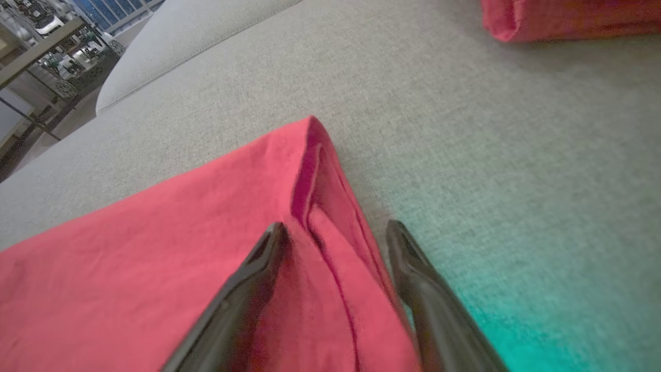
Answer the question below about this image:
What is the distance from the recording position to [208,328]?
64 millimetres

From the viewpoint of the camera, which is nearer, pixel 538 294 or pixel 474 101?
pixel 538 294

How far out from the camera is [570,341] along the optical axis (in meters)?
0.067

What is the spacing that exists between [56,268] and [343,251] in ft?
0.502

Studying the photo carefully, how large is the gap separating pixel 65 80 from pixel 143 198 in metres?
3.139

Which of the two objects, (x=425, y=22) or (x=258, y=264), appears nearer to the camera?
(x=258, y=264)

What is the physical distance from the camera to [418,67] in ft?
0.435

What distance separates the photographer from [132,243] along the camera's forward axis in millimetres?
119

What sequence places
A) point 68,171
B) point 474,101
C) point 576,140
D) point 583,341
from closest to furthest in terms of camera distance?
point 583,341 → point 576,140 → point 474,101 → point 68,171

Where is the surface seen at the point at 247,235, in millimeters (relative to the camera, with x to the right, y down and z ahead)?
(-35, 12, 107)

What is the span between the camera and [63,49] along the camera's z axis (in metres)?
2.087

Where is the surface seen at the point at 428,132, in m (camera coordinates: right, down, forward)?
(0.042, -0.033, 0.111)

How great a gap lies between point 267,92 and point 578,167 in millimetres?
162

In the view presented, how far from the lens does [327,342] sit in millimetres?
78

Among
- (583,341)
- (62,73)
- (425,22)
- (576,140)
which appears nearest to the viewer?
(583,341)

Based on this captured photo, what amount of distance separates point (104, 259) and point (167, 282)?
0.045 meters

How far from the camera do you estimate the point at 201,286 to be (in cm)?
10.1

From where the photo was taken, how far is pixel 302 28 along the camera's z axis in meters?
0.209

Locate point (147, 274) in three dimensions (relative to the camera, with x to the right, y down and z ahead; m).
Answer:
(-0.081, 0.030, 0.110)

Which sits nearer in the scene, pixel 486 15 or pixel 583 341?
pixel 583 341

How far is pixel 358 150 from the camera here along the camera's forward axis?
0.117 metres

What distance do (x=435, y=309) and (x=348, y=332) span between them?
0.027 meters

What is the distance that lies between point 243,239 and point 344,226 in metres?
0.044
